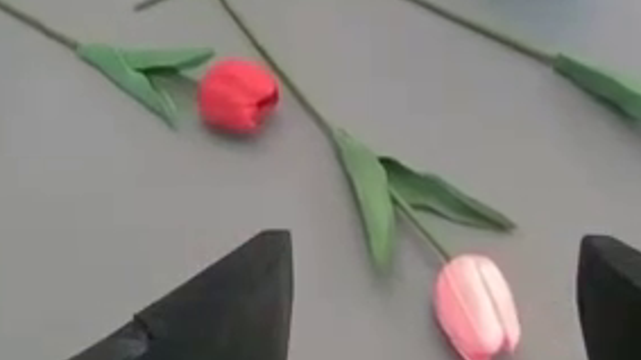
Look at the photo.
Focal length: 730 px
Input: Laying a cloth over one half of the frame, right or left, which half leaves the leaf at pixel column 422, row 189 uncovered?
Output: Left.
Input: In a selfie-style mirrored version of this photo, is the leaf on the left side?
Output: Yes.
